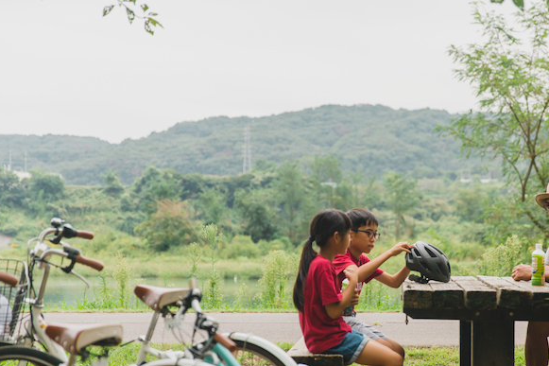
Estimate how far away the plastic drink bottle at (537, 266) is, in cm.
316.0
